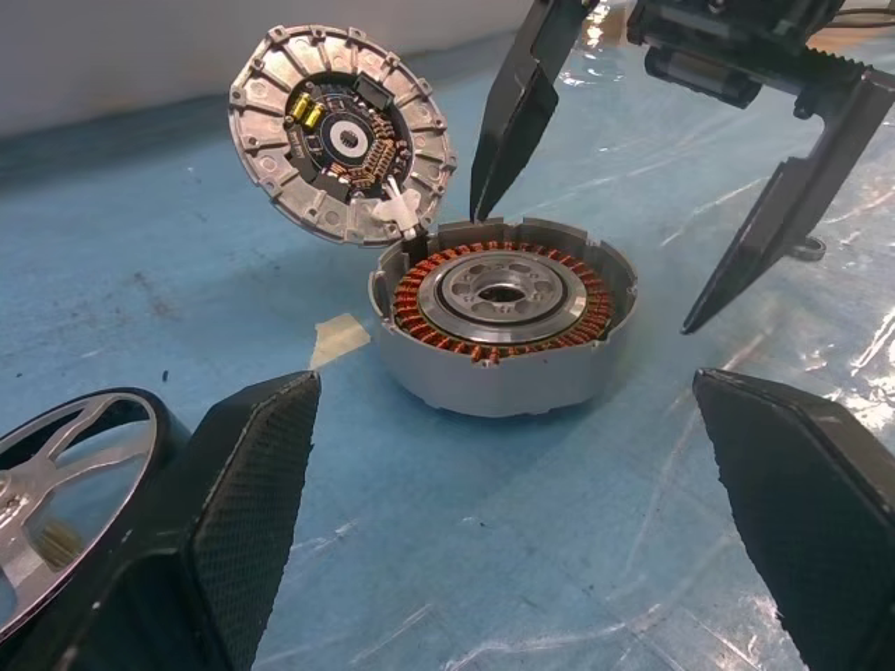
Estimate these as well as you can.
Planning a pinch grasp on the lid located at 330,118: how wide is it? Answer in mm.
Close to 88 millimetres.
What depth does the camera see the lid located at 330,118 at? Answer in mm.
The camera is 214 millimetres from the lid located at 330,118.
